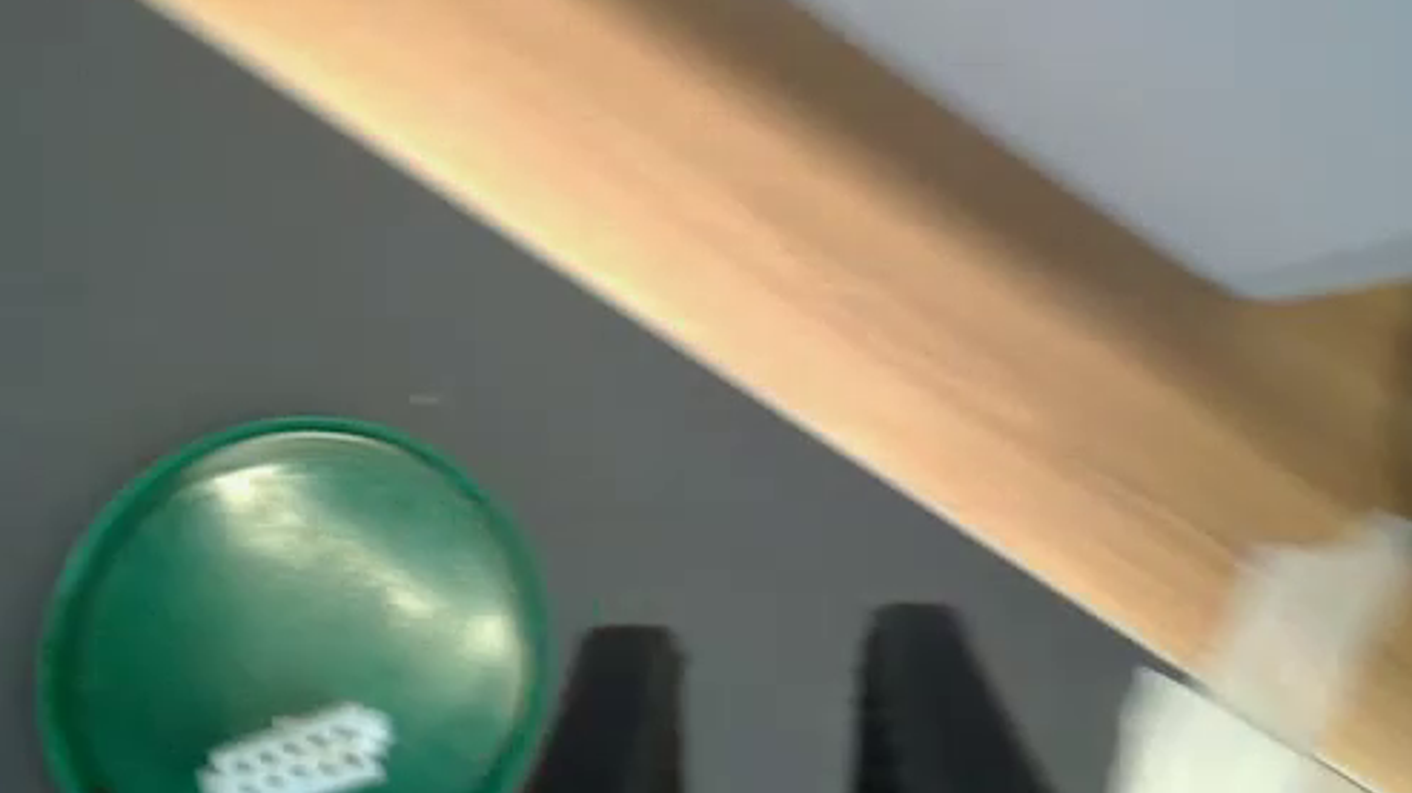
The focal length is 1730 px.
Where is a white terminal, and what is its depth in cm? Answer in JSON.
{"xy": [319, 757], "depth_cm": 31.6}
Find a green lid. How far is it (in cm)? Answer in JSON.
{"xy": [293, 571], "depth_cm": 32.0}
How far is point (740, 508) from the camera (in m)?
0.345
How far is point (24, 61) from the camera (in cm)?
32.4
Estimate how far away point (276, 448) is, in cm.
32.3
